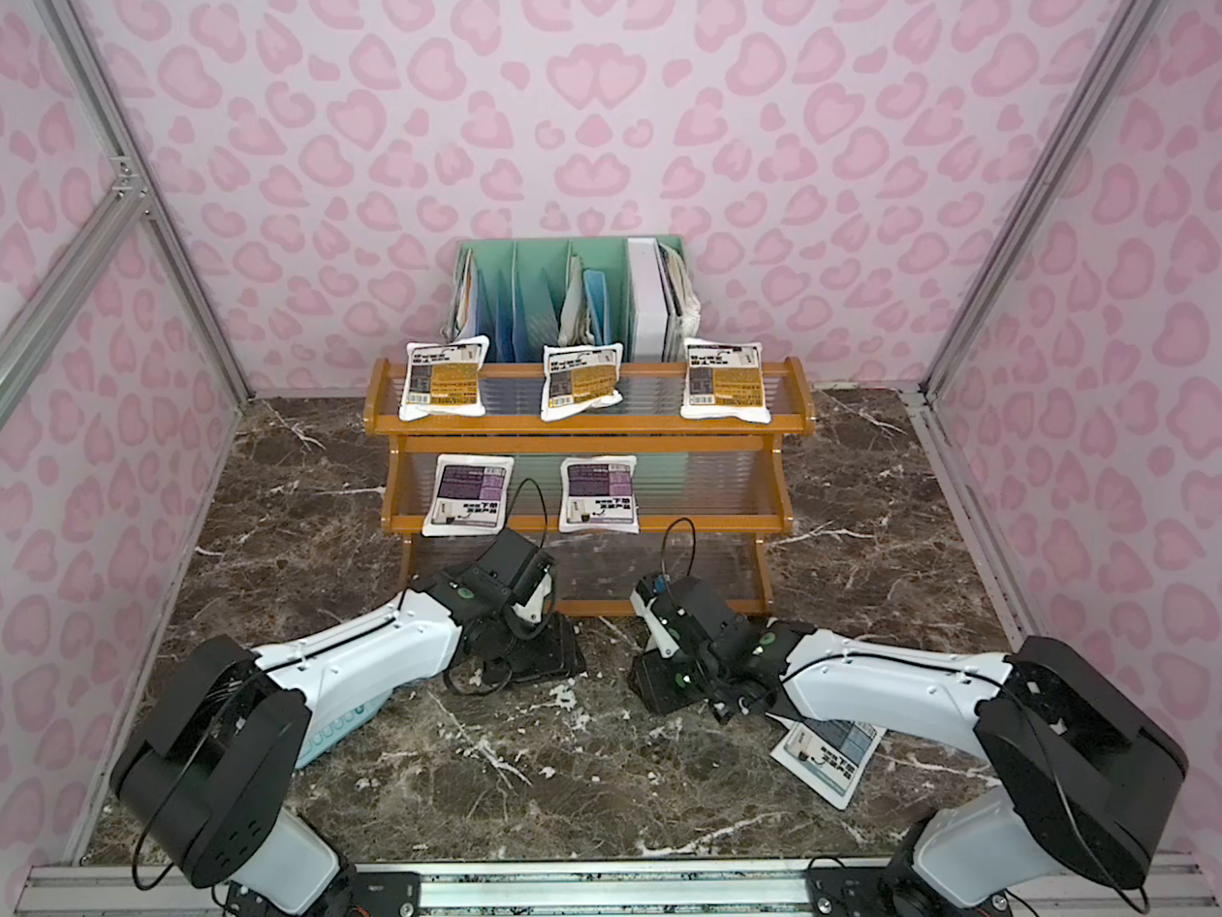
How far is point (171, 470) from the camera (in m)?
1.075
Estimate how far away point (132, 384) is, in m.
0.989
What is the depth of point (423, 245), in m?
1.071
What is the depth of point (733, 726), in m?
0.875
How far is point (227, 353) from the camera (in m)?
1.192
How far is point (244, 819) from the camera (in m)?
0.446
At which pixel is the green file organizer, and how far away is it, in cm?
(638, 294), 97.6 cm
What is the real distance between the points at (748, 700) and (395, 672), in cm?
31.4
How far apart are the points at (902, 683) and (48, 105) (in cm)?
104.1
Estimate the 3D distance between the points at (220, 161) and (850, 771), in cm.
109.5
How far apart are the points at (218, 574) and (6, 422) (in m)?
0.379
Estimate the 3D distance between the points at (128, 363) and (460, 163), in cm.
52.4
